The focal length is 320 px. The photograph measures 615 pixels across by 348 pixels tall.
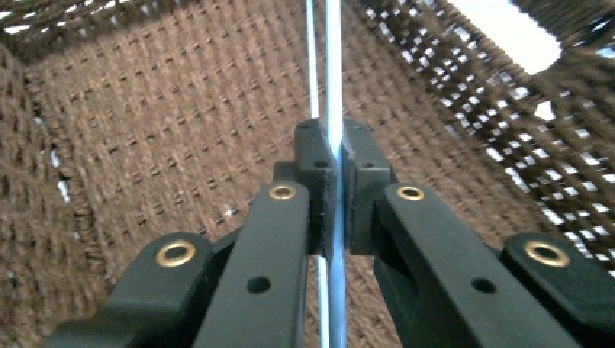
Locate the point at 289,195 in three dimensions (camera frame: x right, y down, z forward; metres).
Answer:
(-0.005, 0.005, 0.081)

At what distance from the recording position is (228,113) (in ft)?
0.708

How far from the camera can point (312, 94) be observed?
0.228 m

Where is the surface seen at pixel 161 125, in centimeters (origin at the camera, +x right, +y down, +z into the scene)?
(-9.6, -3.2, 20.7)

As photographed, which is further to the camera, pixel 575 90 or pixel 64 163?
pixel 64 163

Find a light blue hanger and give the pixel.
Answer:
[331, 65]

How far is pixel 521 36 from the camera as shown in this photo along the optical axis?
172 millimetres

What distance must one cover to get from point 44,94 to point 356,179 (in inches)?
8.94

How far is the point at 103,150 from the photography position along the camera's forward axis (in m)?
0.196

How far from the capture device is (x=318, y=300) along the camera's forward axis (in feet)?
0.580

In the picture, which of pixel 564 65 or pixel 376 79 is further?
pixel 376 79

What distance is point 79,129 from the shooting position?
0.654 feet

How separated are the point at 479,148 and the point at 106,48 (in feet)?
0.909

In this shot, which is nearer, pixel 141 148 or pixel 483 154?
pixel 141 148

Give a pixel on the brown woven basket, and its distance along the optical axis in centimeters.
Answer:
[147, 122], 20.7 centimeters

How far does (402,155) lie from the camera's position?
218mm

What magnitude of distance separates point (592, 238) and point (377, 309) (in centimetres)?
13.7

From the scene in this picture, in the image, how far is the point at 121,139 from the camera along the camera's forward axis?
0.657 ft

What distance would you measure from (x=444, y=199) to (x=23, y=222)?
0.222m
